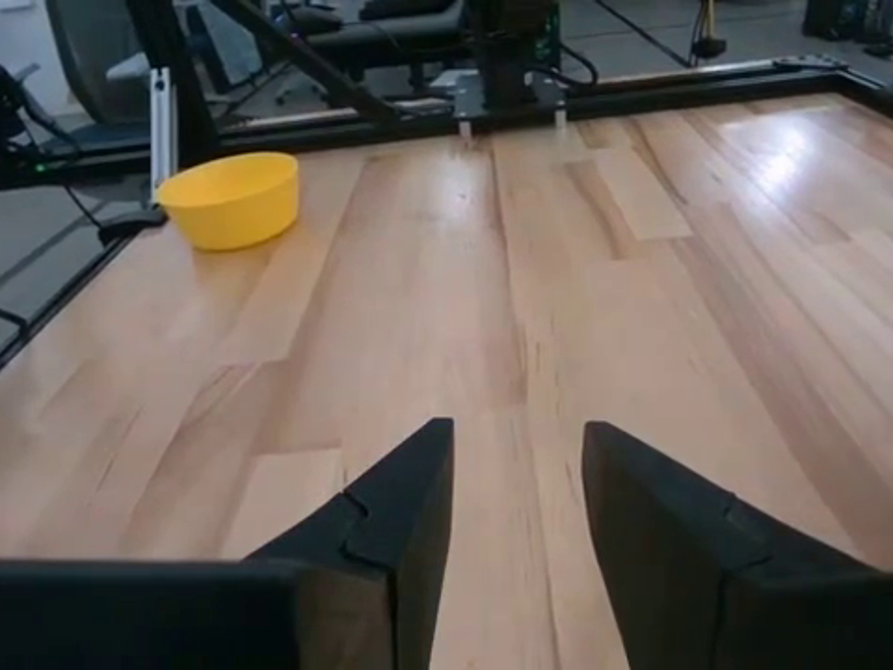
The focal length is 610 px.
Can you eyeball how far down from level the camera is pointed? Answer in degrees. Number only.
34

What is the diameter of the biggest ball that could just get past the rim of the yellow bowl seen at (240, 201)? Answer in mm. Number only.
108

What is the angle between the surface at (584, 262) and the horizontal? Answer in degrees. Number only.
0

